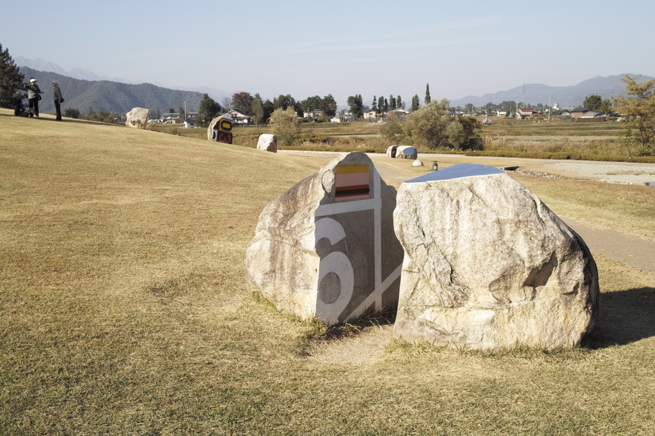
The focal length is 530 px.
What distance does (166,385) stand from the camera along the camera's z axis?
487cm

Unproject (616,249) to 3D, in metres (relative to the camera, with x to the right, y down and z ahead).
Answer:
(5.75, 0.62, 10.61)

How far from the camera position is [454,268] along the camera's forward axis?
218 inches

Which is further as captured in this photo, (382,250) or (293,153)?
(293,153)

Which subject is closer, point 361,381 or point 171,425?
point 171,425

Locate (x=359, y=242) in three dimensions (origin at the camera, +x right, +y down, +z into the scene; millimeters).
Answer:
(414, 315, 6820)

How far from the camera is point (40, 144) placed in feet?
60.4

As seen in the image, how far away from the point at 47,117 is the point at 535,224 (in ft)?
98.0

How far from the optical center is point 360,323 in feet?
22.1

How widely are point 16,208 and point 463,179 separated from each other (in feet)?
31.6

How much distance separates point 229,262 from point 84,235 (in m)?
2.89

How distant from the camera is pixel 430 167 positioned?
2791cm

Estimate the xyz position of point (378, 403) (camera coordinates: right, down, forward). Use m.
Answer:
(0.45, 1.62, 4.65)

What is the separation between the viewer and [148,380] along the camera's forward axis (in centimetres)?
496

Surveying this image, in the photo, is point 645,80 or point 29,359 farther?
point 645,80

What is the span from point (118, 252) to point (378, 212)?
15.5ft

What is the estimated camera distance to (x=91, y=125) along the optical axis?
26625 mm

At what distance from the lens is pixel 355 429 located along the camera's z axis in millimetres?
4262

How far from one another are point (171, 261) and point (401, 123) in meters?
46.5

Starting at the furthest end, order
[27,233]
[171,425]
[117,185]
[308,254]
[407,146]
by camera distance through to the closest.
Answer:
[407,146] > [117,185] > [27,233] > [308,254] > [171,425]

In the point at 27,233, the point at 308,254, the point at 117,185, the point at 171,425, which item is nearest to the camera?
the point at 171,425

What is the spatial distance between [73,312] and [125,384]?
6.58 feet

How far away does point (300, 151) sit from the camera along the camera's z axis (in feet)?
136
